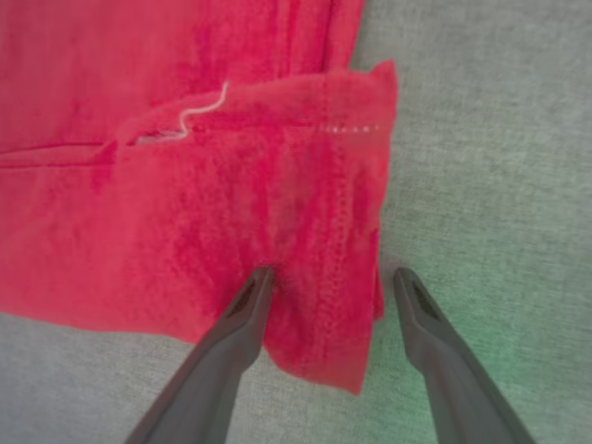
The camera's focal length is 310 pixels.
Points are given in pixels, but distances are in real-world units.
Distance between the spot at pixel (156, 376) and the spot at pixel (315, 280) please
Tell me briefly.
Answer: ~3.1 inches
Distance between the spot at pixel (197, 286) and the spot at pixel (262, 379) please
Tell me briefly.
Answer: ~1.6 inches
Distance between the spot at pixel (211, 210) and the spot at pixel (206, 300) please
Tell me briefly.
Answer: ~1.2 inches
